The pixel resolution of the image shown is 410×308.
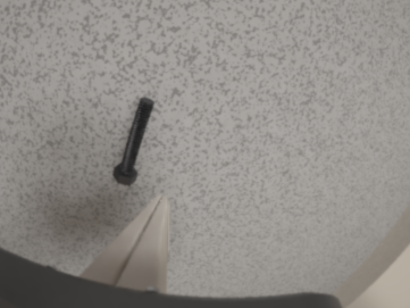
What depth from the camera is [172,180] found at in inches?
9.16

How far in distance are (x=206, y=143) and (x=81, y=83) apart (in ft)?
0.39

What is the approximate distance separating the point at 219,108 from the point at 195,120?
0.072 feet

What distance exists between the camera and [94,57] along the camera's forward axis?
0.16 metres

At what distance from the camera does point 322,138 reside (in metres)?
0.25

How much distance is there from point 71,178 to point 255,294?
0.41 meters

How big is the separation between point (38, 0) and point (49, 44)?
0.04m

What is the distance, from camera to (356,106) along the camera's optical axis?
0.23 meters

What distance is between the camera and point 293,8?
0.16 m

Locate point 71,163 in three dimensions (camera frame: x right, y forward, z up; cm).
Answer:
(-12.0, 20.1, -1.1)

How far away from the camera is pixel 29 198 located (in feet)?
0.69

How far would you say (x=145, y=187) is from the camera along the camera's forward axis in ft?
0.76

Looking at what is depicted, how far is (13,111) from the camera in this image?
0.16m

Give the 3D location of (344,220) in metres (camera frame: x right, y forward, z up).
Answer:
(0.231, 0.362, -0.120)

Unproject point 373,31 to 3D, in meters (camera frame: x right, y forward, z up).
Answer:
(0.171, 0.186, 0.123)

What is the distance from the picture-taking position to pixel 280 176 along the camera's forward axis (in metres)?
0.26
